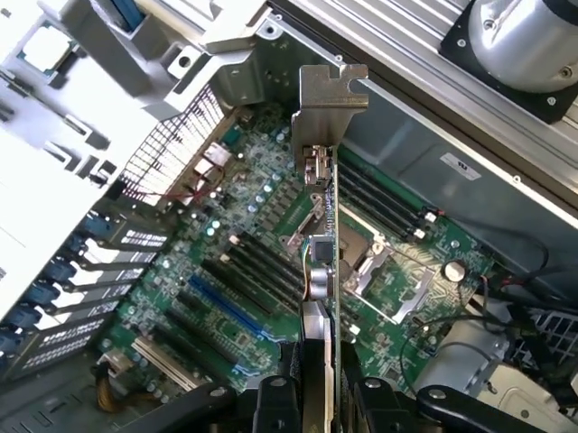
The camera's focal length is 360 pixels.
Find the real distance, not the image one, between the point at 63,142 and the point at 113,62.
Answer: 121 mm
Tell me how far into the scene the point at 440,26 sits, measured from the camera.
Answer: 418 mm
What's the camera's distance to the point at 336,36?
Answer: 234 mm
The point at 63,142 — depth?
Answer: 404 mm
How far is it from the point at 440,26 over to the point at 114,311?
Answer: 490 mm
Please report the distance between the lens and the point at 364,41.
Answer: 417 mm
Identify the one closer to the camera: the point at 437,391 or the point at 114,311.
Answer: the point at 437,391
